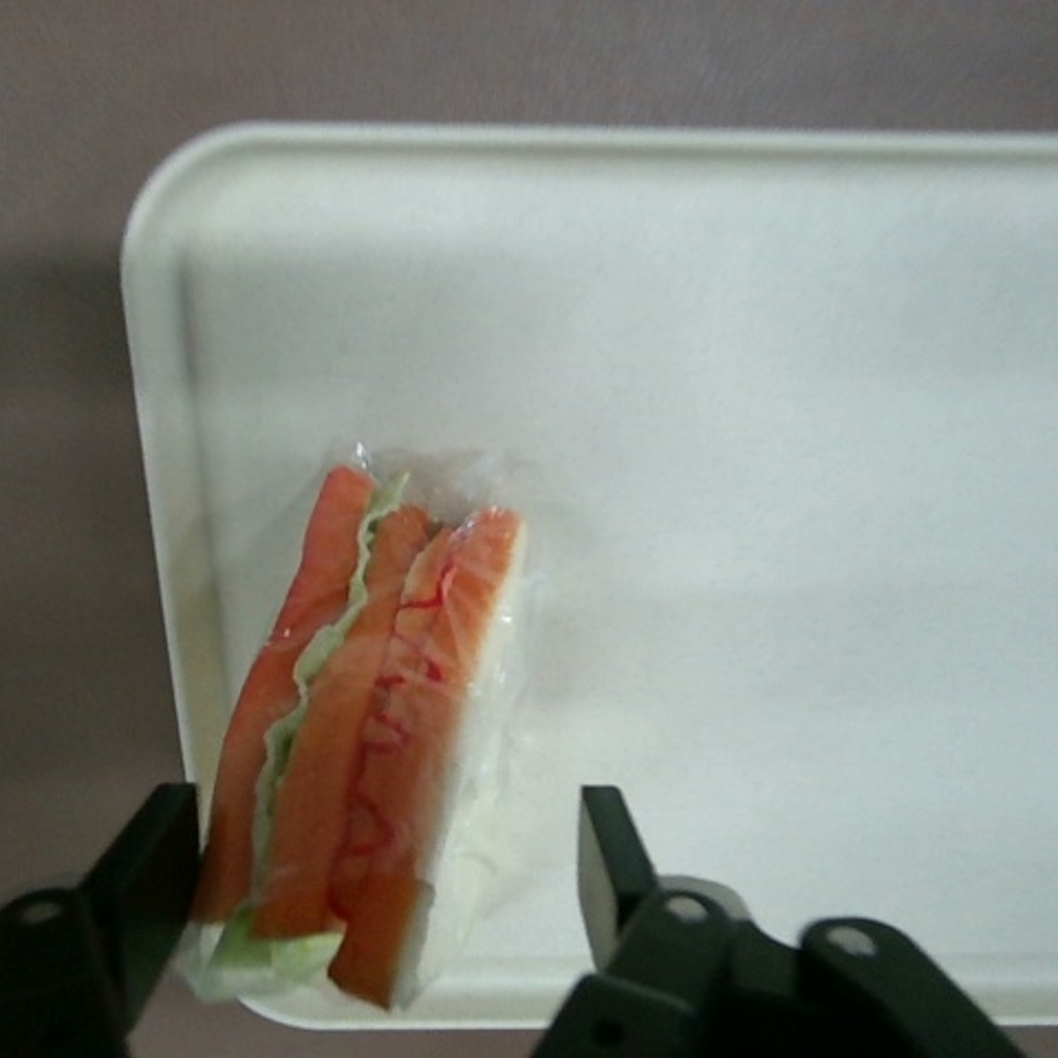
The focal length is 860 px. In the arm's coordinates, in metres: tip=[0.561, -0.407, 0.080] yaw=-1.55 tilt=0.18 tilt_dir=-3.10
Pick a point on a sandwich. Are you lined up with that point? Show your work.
Sandwich: pixel (369, 739)
Spot straight below the gripper: (394, 814)
Offset right in the picture ≈ -0.005 m
Offset up in the picture ≈ 0.014 m
Picture right, in the arm's axes = (cos(yaw), sin(yaw)) = (cos(-1.55), sin(-1.55)) = (0.021, -1.000)
Picture up, in the arm's axes = (-sin(yaw), cos(yaw)) = (1.000, 0.021)
Move = offset right × picture right + offset up × picture up = -0.005 × (0.021, -1.000) + 0.014 × (1.000, 0.021) = (0.014, 0.005) m
Target = tip + move = (0.561, -0.407) + (0.014, 0.005) = (0.575, -0.402) m
Distance to move = √(0.014² + 0.005²) = 0.015 m
Lined up (within 0.02 m)? 0.015 < 0.02, so yes
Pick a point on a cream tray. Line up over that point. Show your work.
Cream tray: pixel (805, 441)
Spot straight below the gripper: (394, 814)
Offset right in the picture ≈ 0.103 m
Offset up in the picture ≈ 0.053 m
Picture right, in the arm's axes = (cos(yaw), sin(yaw)) = (cos(-1.55), sin(-1.55)) = (0.021, -1.000)
Picture up, in the arm's axes = (-sin(yaw), cos(yaw)) = (1.000, 0.021)
Move = offset right × picture right + offset up × picture up = 0.103 × (0.021, -1.000) + 0.053 × (1.000, 0.021) = (0.055, -0.102) m
Target = tip + move = (0.561, -0.407) + (0.055, -0.102) = (0.616, -0.509) m
Distance to move = √(0.055² + (-0.102)²) = 0.116 m
Lined up to begin with (within 0.02 m)? 0.116 ≥ 0.02, so no
